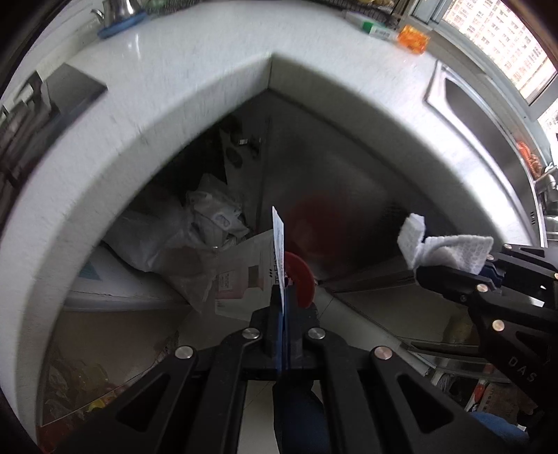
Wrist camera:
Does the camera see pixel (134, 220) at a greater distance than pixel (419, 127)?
yep
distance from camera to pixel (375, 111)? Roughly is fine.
15 cm
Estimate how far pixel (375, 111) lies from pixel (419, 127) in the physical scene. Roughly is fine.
4 cm
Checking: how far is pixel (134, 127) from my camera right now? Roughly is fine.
10 cm
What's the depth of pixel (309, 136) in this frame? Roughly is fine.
24 cm
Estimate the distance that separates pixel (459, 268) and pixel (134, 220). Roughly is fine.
48 cm
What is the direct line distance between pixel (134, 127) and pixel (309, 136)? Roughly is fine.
19 cm
